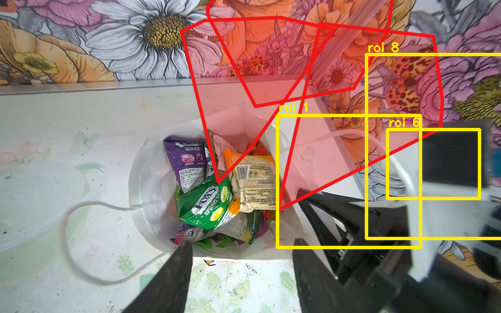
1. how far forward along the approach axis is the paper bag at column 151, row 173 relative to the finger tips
12.9 cm along the approach axis.
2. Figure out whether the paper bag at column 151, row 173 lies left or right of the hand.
It's left for the paper bag at column 151, row 173.
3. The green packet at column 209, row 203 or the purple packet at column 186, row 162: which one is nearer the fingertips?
I'd say the green packet.
